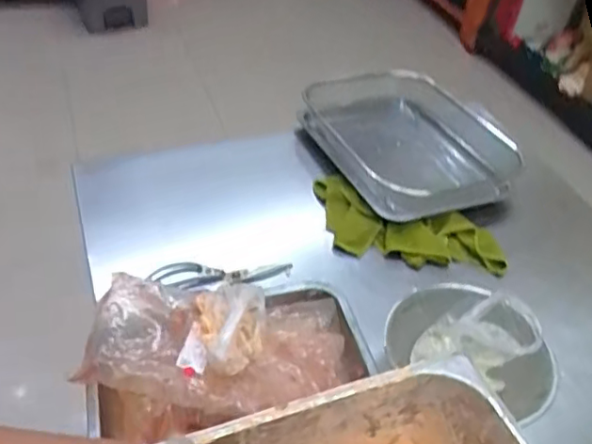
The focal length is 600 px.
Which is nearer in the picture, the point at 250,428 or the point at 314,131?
the point at 250,428

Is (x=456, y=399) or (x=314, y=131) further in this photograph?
(x=314, y=131)

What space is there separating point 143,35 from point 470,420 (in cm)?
212.5

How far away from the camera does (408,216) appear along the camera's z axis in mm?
895

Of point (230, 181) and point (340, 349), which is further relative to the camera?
point (230, 181)

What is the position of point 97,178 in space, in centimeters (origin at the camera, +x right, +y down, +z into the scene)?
(-33.5, -7.4, 100.6)

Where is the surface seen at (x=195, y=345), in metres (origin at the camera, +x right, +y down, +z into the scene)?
(-0.112, 0.138, 0.663)

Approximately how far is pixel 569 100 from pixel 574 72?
0.156 metres

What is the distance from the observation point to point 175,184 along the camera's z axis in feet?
3.372

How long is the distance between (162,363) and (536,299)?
1.671 ft

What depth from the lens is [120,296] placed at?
693 millimetres

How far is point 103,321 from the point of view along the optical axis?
0.681 meters

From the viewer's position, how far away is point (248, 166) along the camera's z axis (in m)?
1.030

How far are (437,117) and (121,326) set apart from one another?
67.8 cm

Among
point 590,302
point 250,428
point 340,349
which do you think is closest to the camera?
point 250,428

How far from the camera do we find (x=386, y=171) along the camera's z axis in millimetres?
1042

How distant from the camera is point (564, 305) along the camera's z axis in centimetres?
83.7

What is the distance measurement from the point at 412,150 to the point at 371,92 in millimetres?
146

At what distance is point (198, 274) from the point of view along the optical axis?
809mm

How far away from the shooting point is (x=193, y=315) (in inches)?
26.98

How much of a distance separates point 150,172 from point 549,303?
652 millimetres

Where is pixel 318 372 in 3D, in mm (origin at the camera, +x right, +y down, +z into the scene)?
(26, 173, 686)

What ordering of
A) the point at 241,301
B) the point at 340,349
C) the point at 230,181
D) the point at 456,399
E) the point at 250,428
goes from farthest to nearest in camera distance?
the point at 230,181 > the point at 340,349 > the point at 241,301 > the point at 456,399 > the point at 250,428
